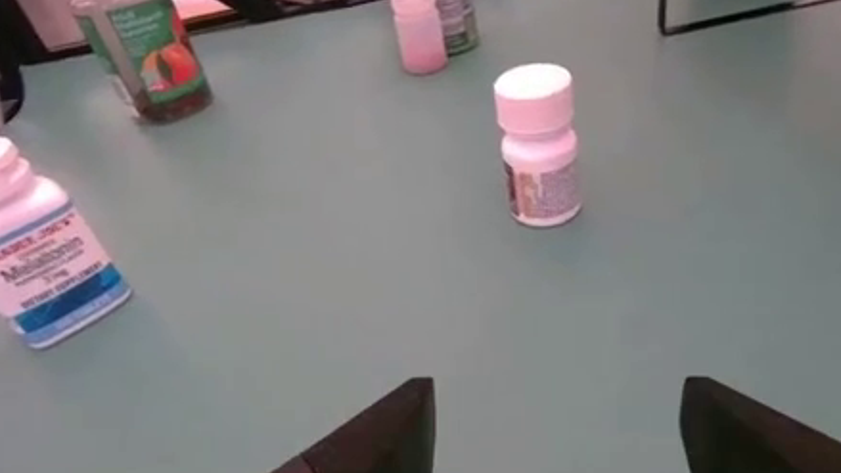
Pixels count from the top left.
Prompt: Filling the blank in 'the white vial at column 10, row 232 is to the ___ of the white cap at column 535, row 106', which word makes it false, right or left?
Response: right

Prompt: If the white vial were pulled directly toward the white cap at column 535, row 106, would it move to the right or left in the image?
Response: right

